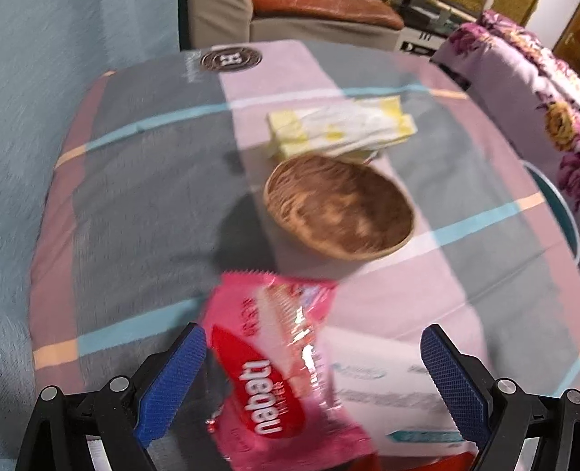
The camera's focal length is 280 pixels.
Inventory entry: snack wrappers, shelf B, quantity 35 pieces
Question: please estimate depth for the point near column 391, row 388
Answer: 13.2 cm

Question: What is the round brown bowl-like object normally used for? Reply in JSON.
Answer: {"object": "round brown bowl-like object", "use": "holding small items"}

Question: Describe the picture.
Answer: A gripper with dark blue fingertips is over a striped cloth holding a pink wrapper, a round brown bowl-like object and other small packages.

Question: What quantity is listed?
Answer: The listed quantity is 35 pieces.

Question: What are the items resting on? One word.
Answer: Fabric

